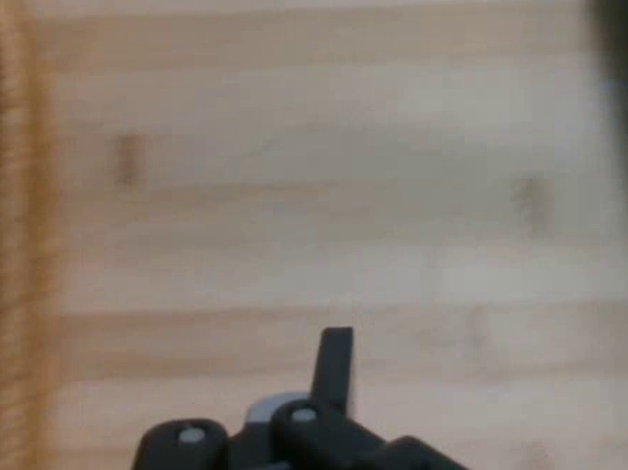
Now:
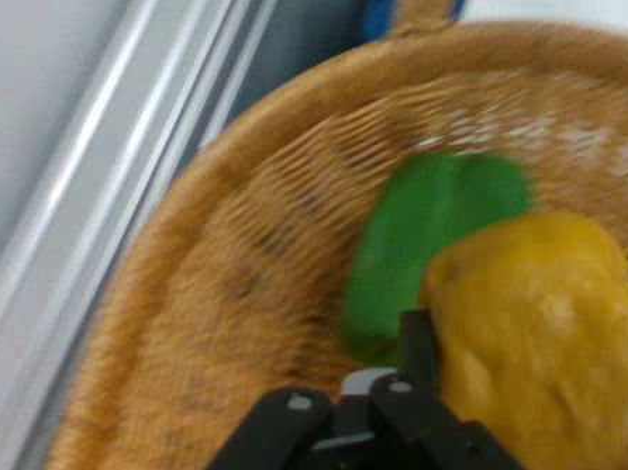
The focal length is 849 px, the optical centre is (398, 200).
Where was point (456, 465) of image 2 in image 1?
on the gripper
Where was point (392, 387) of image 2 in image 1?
on the gripper
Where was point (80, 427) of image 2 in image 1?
out of view
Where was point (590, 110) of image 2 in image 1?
out of view
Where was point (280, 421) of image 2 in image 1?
on the gripper
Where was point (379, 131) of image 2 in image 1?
out of view
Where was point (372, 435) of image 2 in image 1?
on the gripper
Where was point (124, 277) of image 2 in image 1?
out of view
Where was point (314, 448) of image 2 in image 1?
on the gripper
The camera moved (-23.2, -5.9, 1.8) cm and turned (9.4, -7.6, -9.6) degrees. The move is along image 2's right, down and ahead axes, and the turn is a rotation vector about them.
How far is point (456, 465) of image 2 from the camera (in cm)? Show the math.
Match in image 1: it moves with the camera, so can't triangulate
Depth ~ 10.5 cm
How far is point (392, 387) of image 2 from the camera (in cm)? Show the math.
Match in image 1: it moves with the camera, so can't triangulate
Depth ~ 13.1 cm
